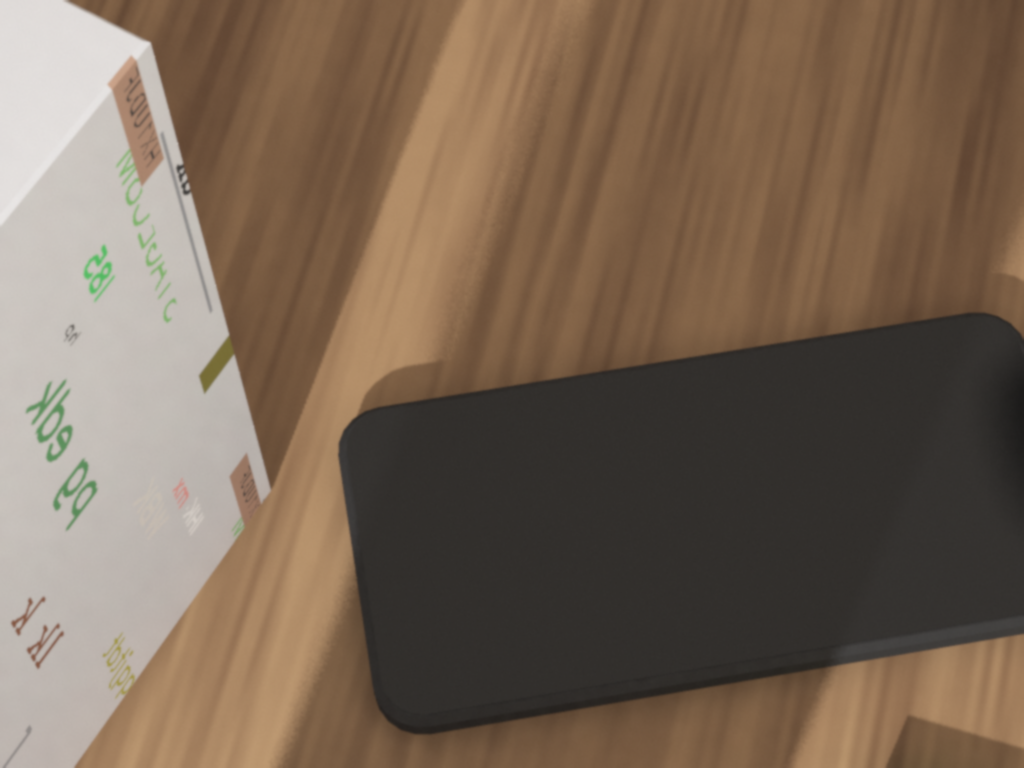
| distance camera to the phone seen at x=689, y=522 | 0.47 m |
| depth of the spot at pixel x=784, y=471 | 0.48 m |
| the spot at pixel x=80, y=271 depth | 0.36 m |
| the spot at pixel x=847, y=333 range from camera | 0.50 m |
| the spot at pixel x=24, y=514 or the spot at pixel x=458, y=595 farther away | The spot at pixel x=458, y=595 |
